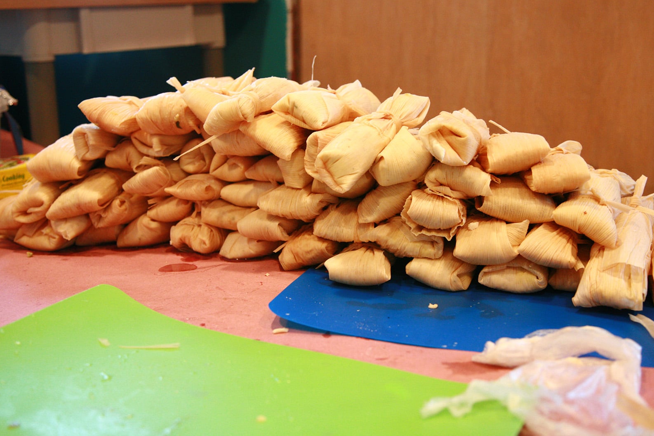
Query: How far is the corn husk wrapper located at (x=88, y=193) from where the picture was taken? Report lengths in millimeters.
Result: 943 mm or so.
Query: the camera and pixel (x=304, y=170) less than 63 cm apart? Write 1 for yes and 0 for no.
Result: 0
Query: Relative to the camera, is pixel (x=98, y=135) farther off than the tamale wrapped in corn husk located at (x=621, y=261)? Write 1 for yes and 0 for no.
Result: 1
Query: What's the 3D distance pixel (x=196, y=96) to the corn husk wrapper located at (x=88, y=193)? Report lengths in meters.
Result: 0.18 m or so.
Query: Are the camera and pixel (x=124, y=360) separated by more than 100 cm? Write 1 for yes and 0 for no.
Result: 0
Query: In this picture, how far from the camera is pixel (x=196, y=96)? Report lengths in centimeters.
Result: Depth: 91 cm.
